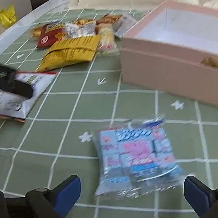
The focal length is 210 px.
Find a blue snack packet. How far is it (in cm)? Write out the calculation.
Position in the image: (136, 156)
Endpoints: (100, 168), (172, 150)
Apparent size = √((172 - 100)² + (168 - 150)²) = 74 px
Real size ≈ 6.7 cm
Distance from the camera = focal length × real size / apparent size = 210 × 6.7 / 74 = 19.0 cm
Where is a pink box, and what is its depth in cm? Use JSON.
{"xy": [201, 80], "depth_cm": 22.3}
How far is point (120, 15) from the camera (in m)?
0.430
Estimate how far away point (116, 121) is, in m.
0.231
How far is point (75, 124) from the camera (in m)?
0.231
